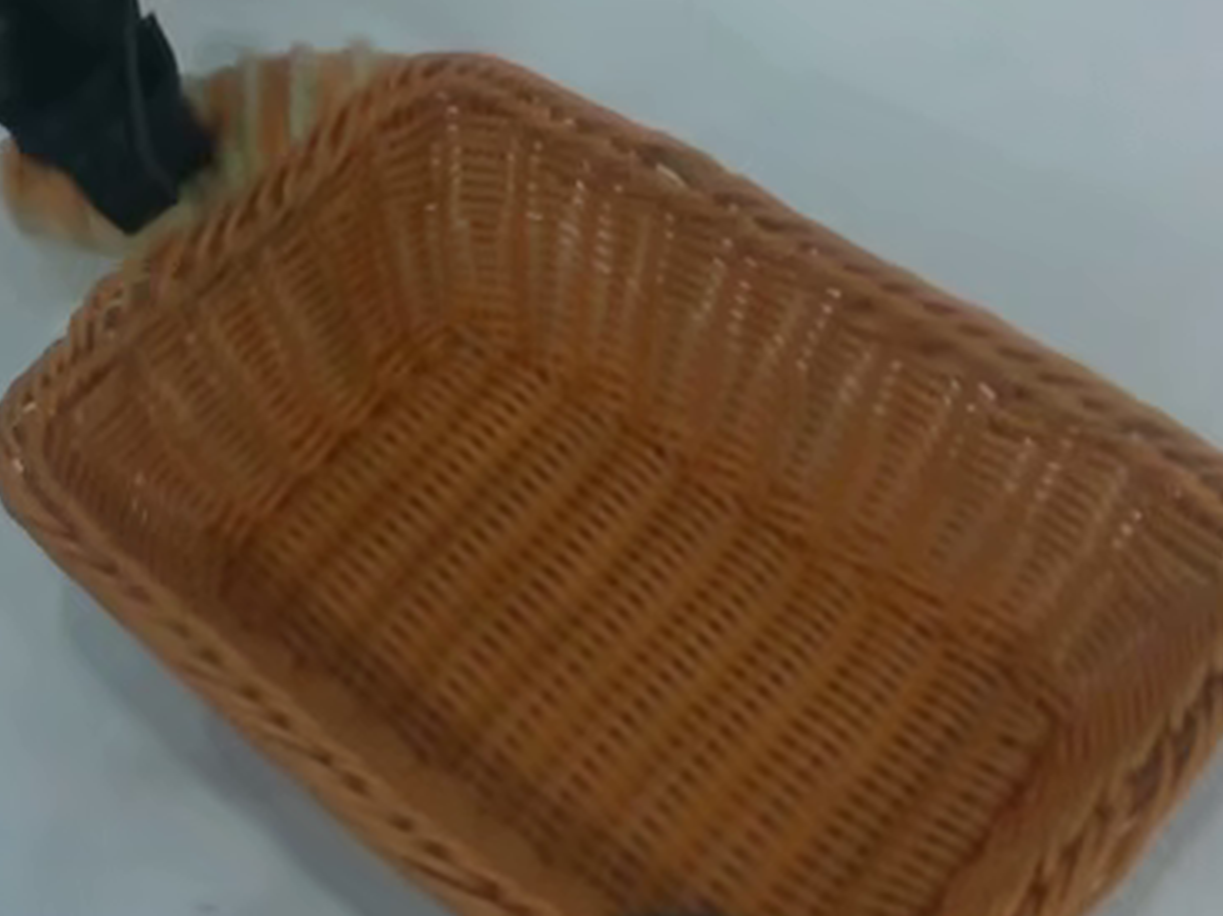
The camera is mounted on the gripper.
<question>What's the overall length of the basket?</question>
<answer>roughly 295 millimetres</answer>
